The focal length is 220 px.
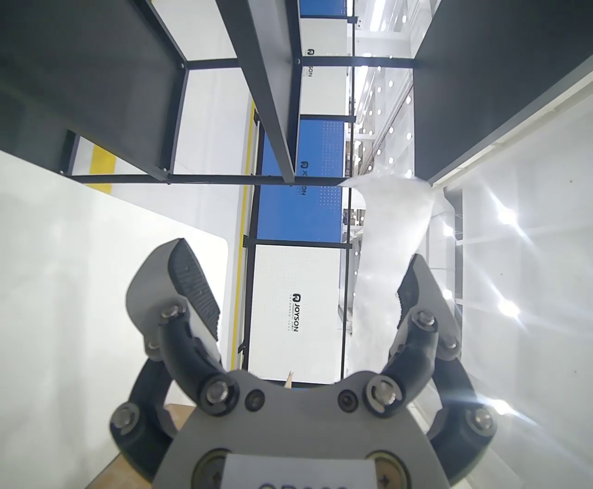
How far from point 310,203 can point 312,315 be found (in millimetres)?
1223

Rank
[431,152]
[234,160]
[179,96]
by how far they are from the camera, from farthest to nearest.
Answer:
[234,160]
[179,96]
[431,152]

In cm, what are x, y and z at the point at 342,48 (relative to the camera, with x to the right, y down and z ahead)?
(42.7, -218.1, 236.1)

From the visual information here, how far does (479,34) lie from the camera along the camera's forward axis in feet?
1.024

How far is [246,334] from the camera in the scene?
94.86 inches

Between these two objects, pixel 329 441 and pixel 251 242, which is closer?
pixel 329 441

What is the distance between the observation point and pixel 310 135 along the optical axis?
8.107 feet

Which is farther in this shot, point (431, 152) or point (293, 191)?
point (293, 191)

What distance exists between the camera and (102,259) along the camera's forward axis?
21.1 centimetres

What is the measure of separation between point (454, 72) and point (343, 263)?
213.3cm

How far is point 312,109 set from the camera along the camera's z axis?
2477 mm

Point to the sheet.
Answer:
[393,222]

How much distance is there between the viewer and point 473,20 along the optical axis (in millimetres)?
320

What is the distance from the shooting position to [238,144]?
2076 mm

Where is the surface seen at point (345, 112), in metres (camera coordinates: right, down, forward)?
(0.472, -1.473, 2.426)

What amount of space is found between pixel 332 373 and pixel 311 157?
2370mm

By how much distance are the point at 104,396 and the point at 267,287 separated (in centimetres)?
225.1

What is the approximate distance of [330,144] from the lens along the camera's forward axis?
2441 millimetres
